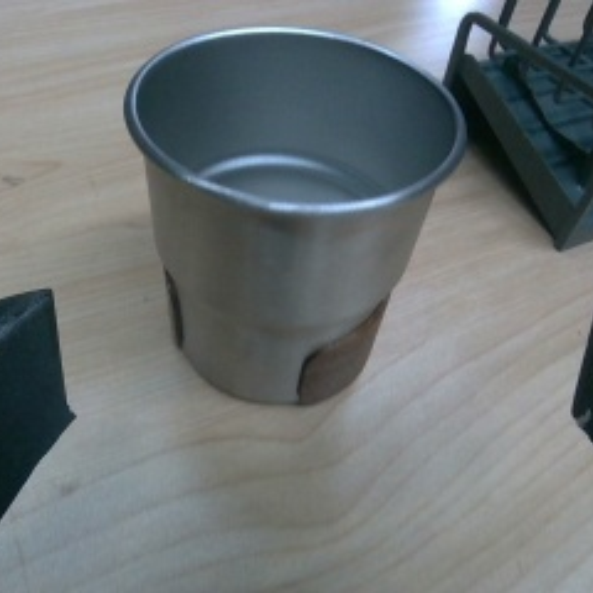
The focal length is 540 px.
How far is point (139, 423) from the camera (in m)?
0.161
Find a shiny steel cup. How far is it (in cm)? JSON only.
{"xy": [300, 137], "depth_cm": 16.9}
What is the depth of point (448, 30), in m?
0.358
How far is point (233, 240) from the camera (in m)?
0.112
